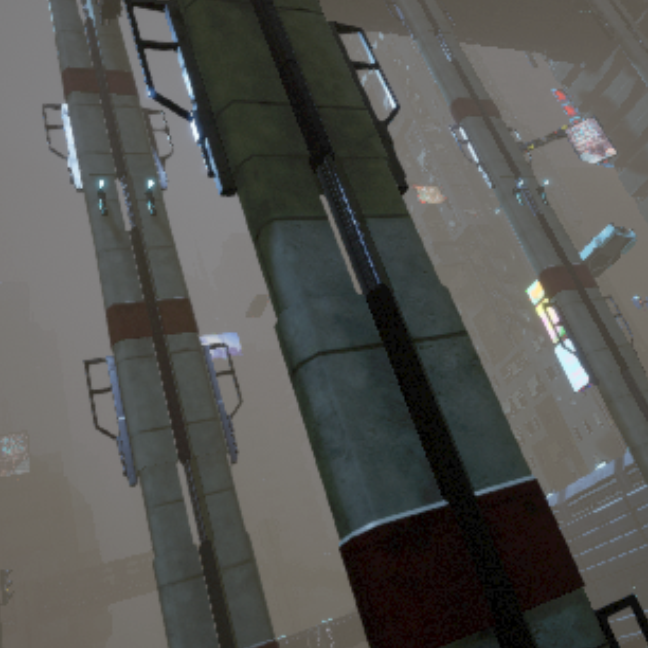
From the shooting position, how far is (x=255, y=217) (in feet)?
26.1

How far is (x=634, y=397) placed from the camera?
75.6 feet

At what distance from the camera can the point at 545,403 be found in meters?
65.6

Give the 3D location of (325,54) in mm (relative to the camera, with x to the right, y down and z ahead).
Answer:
(56, -3879, 9589)

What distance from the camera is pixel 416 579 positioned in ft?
19.7

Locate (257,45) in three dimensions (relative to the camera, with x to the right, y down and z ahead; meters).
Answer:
(-0.86, -3.80, 9.18)

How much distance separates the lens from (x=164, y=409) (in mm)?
17379

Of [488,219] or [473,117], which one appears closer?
[473,117]

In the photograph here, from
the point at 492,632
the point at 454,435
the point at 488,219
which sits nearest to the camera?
the point at 492,632

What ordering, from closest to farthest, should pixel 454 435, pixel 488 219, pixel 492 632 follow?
pixel 492 632
pixel 454 435
pixel 488 219

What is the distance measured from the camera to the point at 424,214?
74.4 m

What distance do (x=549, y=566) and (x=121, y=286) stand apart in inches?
584

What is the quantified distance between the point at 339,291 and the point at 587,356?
18534 millimetres

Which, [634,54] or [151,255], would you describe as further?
[634,54]

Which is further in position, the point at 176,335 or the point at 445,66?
the point at 445,66

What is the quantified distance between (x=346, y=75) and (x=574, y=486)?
132 ft

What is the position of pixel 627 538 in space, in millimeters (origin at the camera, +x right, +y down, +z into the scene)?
(17952, 12557, 38705)

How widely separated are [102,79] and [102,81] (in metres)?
0.10

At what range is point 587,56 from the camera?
48.0 metres

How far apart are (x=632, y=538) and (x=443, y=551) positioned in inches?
1490

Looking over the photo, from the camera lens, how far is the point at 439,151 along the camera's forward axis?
236 feet

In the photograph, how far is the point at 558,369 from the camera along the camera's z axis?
6204 cm

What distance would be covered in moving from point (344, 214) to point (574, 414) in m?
57.9
